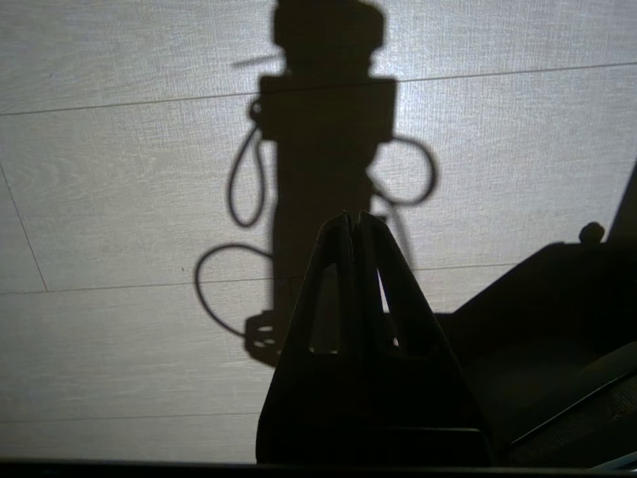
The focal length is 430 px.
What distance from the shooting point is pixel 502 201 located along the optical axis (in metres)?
0.448

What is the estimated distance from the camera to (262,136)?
1.400 ft

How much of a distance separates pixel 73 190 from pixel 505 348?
515mm

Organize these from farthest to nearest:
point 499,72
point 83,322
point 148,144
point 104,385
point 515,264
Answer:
point 104,385 → point 83,322 → point 515,264 → point 148,144 → point 499,72

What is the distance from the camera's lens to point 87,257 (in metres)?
0.485

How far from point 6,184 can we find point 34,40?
15.5 cm

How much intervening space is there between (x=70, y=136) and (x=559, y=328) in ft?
1.870

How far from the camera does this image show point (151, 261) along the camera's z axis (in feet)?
1.588

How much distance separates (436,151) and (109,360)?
46.5 cm

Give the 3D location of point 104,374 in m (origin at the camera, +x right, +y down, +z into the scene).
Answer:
(-0.277, 0.176, 0.554)

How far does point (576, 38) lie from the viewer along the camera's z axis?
0.388m

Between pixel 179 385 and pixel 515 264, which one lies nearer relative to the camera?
pixel 515 264

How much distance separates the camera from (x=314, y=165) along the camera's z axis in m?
0.437

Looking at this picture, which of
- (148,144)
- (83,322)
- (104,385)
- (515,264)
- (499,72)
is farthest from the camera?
(104,385)

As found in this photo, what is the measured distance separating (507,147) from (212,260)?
0.330m

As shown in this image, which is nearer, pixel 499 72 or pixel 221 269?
pixel 499 72

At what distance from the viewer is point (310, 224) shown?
0.462m

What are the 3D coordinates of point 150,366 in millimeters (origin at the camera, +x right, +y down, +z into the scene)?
(-214, 162, 546)

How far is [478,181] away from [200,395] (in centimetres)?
43.0

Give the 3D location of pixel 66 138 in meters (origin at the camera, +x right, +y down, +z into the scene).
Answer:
(-0.253, -0.101, 0.432)

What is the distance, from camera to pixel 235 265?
18.99 inches

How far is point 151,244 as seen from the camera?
1.559 ft
